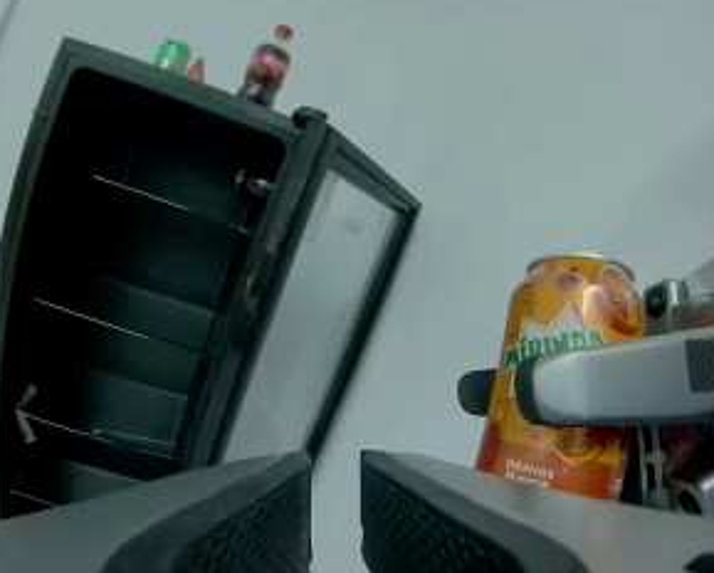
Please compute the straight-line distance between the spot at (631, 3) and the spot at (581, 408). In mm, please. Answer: 768
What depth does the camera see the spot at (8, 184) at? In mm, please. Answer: 595
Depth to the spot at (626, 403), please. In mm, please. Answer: 104
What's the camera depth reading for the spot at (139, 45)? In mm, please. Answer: 638
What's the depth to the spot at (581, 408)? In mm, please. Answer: 108
